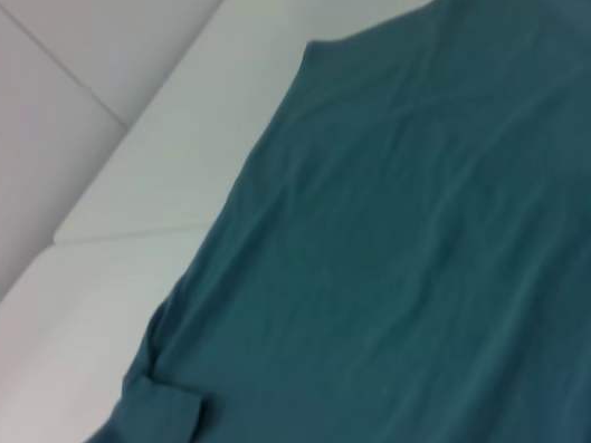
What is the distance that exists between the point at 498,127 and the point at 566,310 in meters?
0.167

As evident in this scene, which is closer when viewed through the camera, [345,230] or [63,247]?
[345,230]

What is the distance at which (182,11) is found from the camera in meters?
1.059

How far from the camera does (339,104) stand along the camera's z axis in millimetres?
626

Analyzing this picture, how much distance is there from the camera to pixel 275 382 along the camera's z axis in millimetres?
436

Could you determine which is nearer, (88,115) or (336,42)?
(336,42)

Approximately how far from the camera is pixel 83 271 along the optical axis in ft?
2.464

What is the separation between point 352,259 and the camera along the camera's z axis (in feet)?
1.537

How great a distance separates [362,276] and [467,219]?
0.259ft

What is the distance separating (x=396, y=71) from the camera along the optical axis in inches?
23.59

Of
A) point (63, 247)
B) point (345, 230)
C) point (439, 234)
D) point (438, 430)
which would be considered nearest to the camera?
point (438, 430)

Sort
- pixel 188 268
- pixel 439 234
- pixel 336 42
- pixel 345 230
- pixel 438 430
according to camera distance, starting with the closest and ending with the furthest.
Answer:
1. pixel 438 430
2. pixel 439 234
3. pixel 345 230
4. pixel 188 268
5. pixel 336 42

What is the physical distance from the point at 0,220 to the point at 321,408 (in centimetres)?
63.4

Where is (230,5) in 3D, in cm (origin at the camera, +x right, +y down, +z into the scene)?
(-10.2, -34.1, 106.8)

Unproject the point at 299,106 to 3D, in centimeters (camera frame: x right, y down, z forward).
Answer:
(0.4, -11.4, 67.1)

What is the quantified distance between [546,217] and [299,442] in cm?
19.1

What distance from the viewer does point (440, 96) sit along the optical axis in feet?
1.737

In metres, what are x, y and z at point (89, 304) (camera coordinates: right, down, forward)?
(-0.205, 0.083, 0.688)

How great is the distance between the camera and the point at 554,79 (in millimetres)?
458

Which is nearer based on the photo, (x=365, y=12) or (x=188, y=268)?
(x=188, y=268)

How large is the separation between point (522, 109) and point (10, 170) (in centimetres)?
67.5

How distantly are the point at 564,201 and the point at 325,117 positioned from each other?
284 mm

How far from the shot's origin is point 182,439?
448 millimetres
